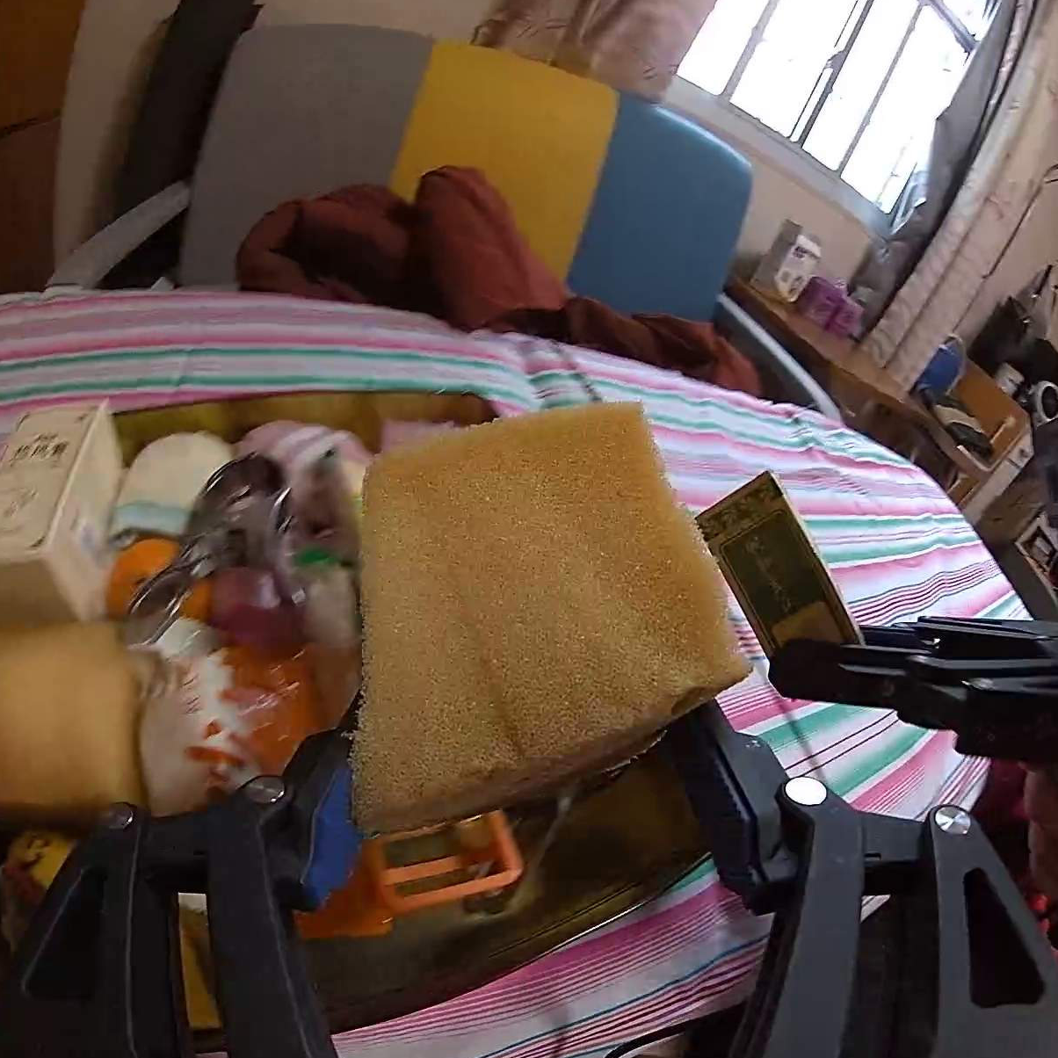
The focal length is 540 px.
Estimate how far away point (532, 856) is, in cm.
18.7
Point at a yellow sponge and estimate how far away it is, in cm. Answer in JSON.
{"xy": [537, 603], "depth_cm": 9.7}
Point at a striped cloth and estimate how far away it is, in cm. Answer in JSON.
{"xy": [853, 489], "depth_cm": 58.5}
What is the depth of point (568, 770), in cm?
9.2
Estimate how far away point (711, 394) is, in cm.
59.6
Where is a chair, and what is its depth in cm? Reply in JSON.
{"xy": [502, 155], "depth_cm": 79.1}
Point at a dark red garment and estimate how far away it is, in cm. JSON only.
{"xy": [405, 242], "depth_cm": 48.7}
